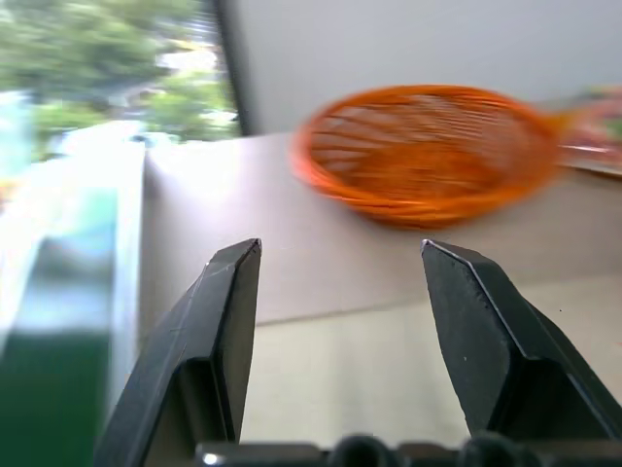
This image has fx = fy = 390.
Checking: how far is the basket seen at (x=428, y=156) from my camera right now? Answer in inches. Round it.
17 inches
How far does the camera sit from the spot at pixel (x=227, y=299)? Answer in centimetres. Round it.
7 centimetres
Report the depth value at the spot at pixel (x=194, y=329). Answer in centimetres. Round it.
6 centimetres
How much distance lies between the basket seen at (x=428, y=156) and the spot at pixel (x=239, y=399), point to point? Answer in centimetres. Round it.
39 centimetres
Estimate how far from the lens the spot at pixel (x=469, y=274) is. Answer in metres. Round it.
0.08 metres
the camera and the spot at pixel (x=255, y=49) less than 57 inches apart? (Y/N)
Y
